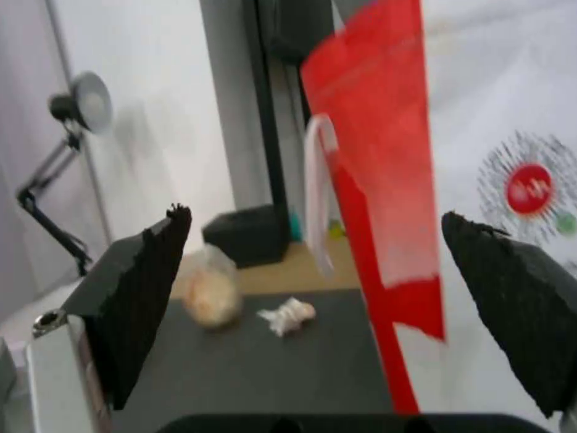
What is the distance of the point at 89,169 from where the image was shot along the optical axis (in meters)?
1.04

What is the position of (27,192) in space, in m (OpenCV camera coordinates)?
(-0.782, -0.055, 0.900)

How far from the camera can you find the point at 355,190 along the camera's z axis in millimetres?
212

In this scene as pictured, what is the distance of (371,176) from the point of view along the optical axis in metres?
0.20

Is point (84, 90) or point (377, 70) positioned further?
point (84, 90)

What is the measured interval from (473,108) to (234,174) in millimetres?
812

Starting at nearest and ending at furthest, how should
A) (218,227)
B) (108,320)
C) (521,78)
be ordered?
(108,320) < (521,78) < (218,227)

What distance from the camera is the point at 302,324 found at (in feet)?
1.64

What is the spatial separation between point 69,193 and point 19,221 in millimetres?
291

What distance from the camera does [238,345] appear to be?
490mm

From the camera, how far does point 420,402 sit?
0.667 ft

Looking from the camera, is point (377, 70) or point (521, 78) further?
point (377, 70)

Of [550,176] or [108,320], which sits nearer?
[108,320]

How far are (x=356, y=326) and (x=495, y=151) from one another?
347mm

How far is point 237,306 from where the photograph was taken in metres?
0.54

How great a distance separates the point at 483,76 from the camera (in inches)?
5.92

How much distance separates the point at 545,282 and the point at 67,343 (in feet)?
0.37

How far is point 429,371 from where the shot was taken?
192 millimetres

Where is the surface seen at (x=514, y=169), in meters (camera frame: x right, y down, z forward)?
(0.116, -0.018, 0.153)

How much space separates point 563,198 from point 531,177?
0.053ft

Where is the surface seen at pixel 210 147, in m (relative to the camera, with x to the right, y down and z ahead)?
(-0.231, -0.155, 0.897)

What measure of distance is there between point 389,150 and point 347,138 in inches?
1.27

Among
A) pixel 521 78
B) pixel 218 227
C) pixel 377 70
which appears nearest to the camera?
pixel 521 78
